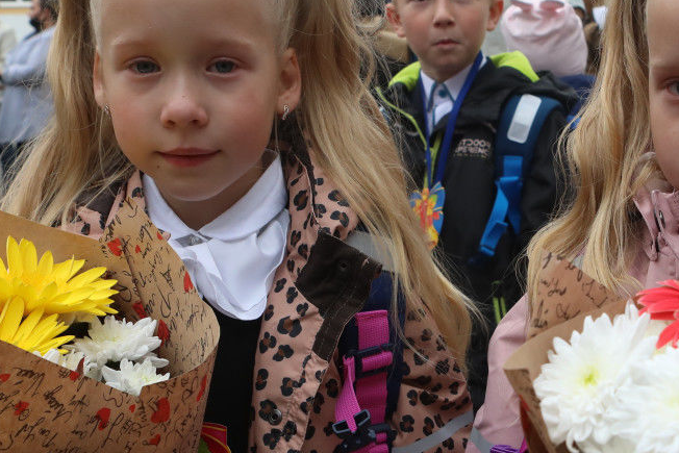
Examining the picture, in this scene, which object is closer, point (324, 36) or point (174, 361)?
point (174, 361)

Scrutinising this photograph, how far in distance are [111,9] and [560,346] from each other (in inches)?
36.6

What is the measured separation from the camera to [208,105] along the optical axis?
5.17 ft

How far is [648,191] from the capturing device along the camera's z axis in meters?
1.52

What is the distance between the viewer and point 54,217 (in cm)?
183

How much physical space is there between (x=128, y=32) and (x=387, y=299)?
0.55m

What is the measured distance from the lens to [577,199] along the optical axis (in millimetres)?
1667

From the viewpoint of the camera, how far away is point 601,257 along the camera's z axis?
148 cm

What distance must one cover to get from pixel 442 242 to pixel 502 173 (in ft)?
1.03

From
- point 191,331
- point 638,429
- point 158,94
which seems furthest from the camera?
point 158,94

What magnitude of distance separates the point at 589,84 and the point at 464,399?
3.35 meters

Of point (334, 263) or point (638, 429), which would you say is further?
point (334, 263)

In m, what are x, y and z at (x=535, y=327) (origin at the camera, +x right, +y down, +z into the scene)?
(0.22, 0.11, 1.14)

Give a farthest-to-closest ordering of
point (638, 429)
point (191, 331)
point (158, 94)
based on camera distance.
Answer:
point (158, 94) > point (191, 331) > point (638, 429)

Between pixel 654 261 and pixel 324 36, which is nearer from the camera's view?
pixel 654 261

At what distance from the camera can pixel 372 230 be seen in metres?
1.70

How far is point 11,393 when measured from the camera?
1090 millimetres

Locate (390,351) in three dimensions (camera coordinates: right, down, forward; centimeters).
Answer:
(8, 19, 161)

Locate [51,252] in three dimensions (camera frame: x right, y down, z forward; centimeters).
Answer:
(-38, 3, 147)

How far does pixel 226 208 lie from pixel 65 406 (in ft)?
2.19

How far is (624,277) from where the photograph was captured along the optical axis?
1459 millimetres

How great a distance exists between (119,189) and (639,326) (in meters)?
1.07

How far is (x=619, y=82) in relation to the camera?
1672 mm
